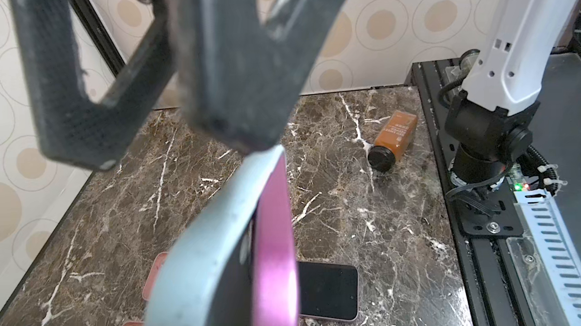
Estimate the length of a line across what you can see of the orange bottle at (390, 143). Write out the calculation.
True size ≈ 10.9 cm
Opposite edges: (376, 169), (409, 113)
Size in pixels = √((409 - 376)² + (169 - 113)²) = 65 px
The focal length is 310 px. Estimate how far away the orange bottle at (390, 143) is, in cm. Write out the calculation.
Distance from the camera = focal length × true size / size in pixels = 310 × 10.9 / 65 = 52.0 cm
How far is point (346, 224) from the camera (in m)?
0.470
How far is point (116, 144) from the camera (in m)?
0.075
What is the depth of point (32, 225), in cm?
61.2
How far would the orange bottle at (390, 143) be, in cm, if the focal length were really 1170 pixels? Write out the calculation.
Distance from the camera = focal length × true size / size in pixels = 1170 × 10.9 / 65 = 196.2 cm
